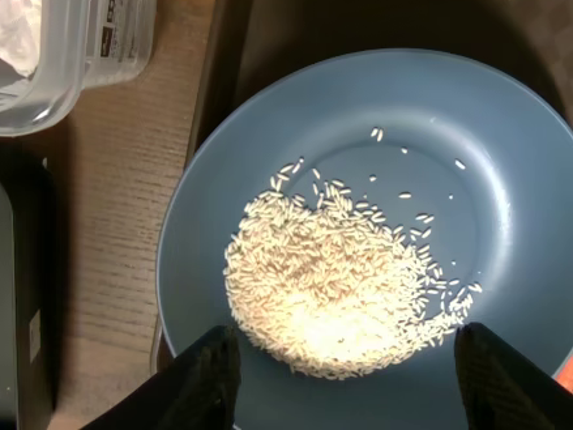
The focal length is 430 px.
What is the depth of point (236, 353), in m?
0.095
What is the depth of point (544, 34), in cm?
21.4
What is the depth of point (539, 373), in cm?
6.9
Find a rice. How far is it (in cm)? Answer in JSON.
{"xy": [324, 279], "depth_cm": 22.2}
